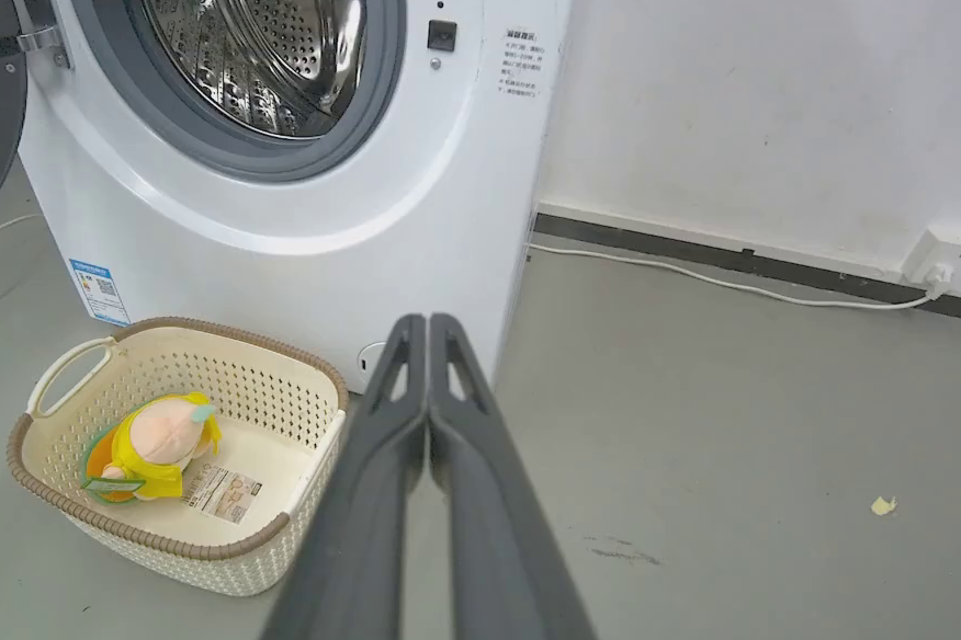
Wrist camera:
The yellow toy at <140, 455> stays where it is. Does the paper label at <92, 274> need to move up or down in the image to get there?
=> down
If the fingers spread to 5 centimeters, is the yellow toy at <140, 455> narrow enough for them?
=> no
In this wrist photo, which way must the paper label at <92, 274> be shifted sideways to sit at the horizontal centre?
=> right
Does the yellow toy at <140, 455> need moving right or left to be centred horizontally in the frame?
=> right
